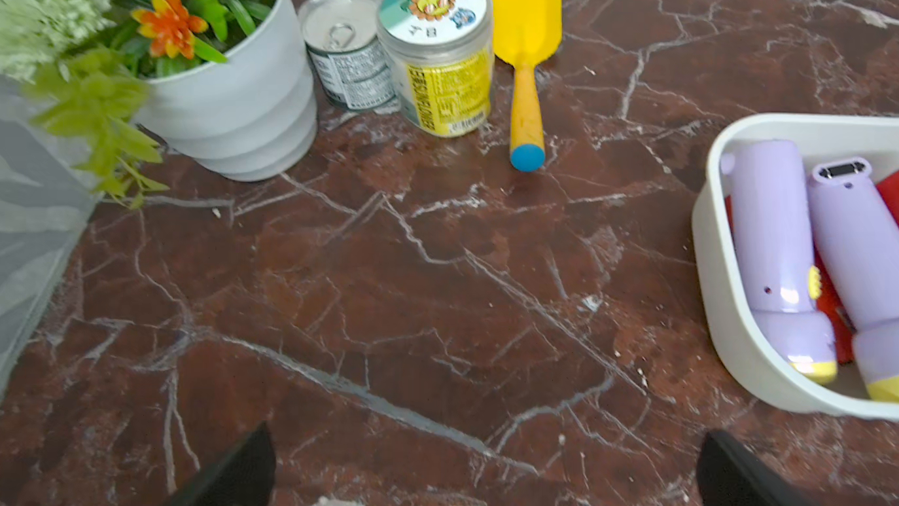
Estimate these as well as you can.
Is the flower pot located at (x=235, y=111) beyond where the jaws end up after a 15 cm advance along their pointing direction? Write 1 for yes and 0 for no.
Answer: 1
How far does the arm still need to advance before the fingertips are even with the yellow toy shovel located at (x=528, y=4)?
Answer: 37.6 cm
For alignment with the yellow toy shovel located at (x=528, y=4), how should the TCP move across and up or down in its own frame?
Answer: 4.1 cm to the right and 5.8 cm up
What's the vertical misalignment between the gripper heading and the flower pot located at (x=235, y=111), seen in the wrist cam?
Answer: 1.3 cm up
Sideways distance, fingertips to the white storage box located at (x=894, y=141)?
Answer: 26.0 cm to the right
